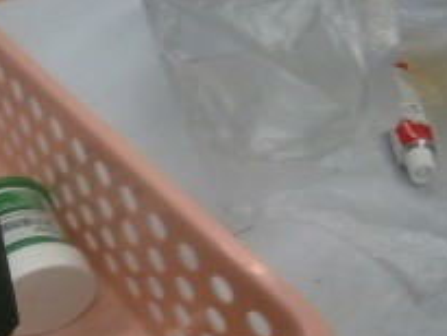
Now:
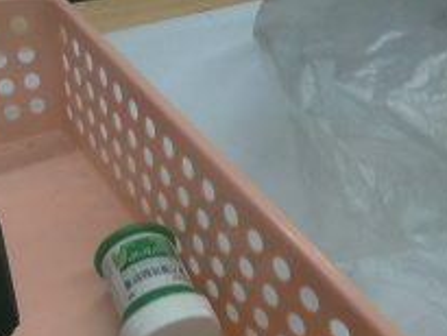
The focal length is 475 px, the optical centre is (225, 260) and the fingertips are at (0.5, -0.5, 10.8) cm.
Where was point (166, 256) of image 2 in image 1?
[30, 209]
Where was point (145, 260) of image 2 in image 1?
[6, 214]
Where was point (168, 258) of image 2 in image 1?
[32, 211]
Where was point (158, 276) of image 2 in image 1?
[18, 228]
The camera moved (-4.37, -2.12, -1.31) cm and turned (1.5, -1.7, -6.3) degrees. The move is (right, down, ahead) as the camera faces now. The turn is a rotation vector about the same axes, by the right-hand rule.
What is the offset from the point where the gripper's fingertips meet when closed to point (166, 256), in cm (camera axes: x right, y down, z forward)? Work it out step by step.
Match in image 1: (30, 209)
Lens distortion: small
Corrected for the turn = (30, 209) rotated by (-1.5, 1.7, 6.3) degrees = (53, 202)
Disparity in x = 53 - 166 = -113 px
Pixels from centre = 53 - 225 = -172 px
Depth = (focal length · move right - pixels from centre · move ahead) / disparity = (475 · (-4.37) - (-172) · (-1.31)) / (-113) = (-2075.75 - 225.32) / (-113) = -2301.07 / (-113) = 20.4 cm
Right of the camera = (x - centre x) · depth / focal length = (166 - 225) · 20.4 / 475 = -2.5 cm
Down from the camera = (y - centre y) · depth / focal length = (256 - 260) · 20.4 / 475 = -0.2 cm
Offset = (right, down, depth) - fingertips = (-2.5, -0.2, 20.4) - (0.5, -0.5, 10.8) = (-3.0, 0.3, 9.6) cm
If I closed now, would that point be between the fingertips? no
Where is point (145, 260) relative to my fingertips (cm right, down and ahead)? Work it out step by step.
Match in image 1: (6, 214)
Lens distortion: small
Corrected for the turn = (6, 214) rotated by (-1.5, 1.7, 6.3) degrees = (29, 204)
Disparity in x = 29 - 145 = -116 px
Pixels from centre = 29 - 225 = -196 px
Depth = (focal length · move right - pixels from centre · move ahead) / disparity = (475 · (-4.37) - (-196) · (-1.31)) / (-116) = (-2075.75 - 256.76) / (-116) = -2332.51 / (-116) = 20.1 cm
Right of the camera = (x - centre x) · depth / focal length = (145 - 225) · 20.1 / 475 = -3.4 cm
Down from the camera = (y - centre y) · depth / focal length = (260 - 260) · 20.1 / 475 = 0.0 cm
Offset = (right, down, depth) - fingertips = (-3.4, 0.0, 20.1) - (0.5, -0.5, 10.8) = (-3.9, 0.5, 9.3) cm
If I closed now, would that point be between the fingertips? no
